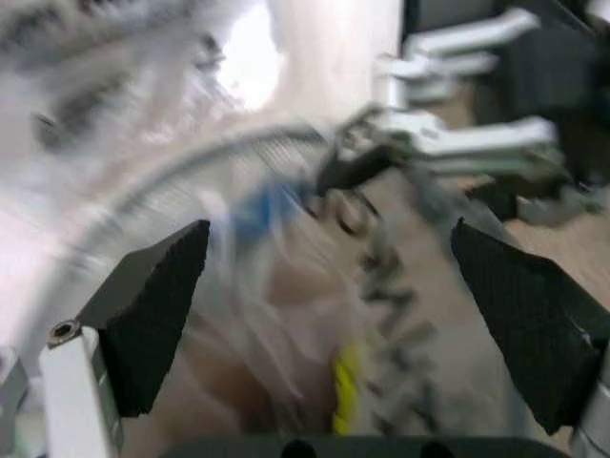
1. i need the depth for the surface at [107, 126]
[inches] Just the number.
13.7
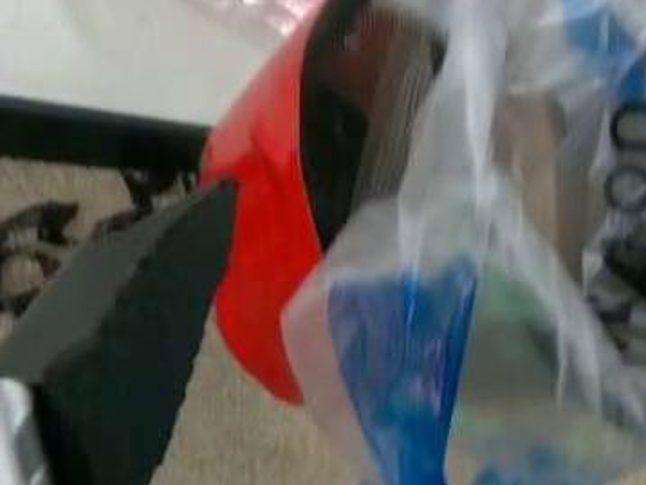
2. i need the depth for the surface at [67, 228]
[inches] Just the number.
21.4
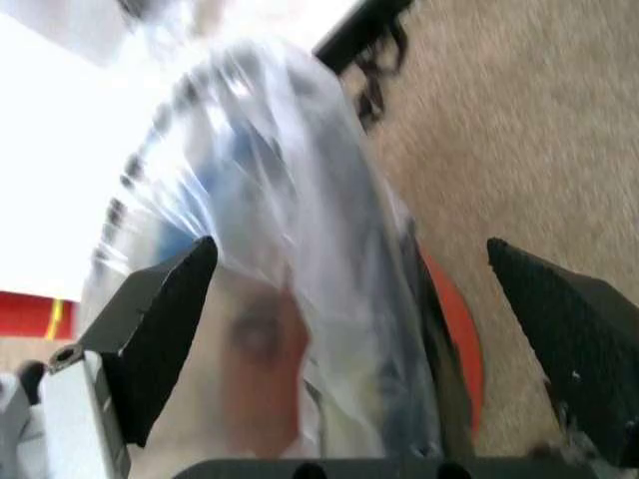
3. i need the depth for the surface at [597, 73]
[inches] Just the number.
11.3
